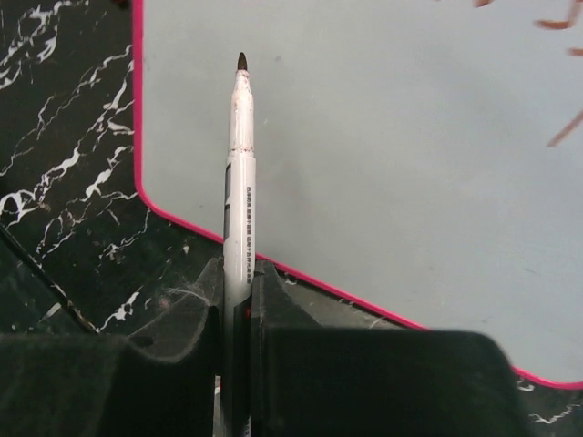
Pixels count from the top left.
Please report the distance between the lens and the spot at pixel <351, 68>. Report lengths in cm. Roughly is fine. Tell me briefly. It's about 20cm away.
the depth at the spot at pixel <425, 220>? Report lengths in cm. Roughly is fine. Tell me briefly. Estimated at 24cm.
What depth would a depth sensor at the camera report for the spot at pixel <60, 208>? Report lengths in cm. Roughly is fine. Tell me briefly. Maybe 32cm.
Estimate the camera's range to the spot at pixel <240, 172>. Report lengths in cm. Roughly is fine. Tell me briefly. Estimated at 12cm.
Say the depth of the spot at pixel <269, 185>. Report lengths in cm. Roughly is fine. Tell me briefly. Maybe 26cm.
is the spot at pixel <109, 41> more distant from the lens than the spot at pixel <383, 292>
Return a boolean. True
